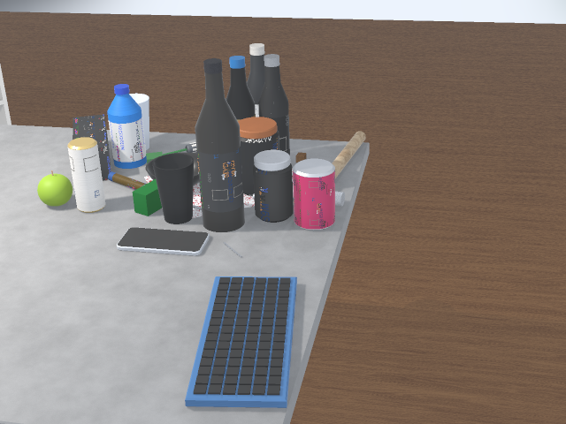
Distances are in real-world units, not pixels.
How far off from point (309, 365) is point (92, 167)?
1183mm

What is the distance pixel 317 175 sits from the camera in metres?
1.47

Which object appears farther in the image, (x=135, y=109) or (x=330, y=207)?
(x=135, y=109)

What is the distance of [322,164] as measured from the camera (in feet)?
4.92

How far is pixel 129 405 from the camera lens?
3.641 ft

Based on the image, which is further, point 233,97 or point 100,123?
point 100,123

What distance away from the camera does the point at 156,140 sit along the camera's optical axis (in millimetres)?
1919

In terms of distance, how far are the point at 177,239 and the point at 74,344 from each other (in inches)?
12.24

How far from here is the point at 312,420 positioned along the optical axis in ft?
7.59

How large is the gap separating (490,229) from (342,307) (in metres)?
0.78

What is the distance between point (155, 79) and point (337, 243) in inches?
145.11

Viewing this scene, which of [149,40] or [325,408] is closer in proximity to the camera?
[325,408]

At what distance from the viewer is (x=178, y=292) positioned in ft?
4.42

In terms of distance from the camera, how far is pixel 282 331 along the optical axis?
3.988 ft

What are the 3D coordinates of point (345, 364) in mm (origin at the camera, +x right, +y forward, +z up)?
(183, 2531, -449)

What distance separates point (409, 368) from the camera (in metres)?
2.50

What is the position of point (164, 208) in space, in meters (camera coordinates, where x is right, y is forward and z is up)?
(-0.212, 1.544, 0.006)
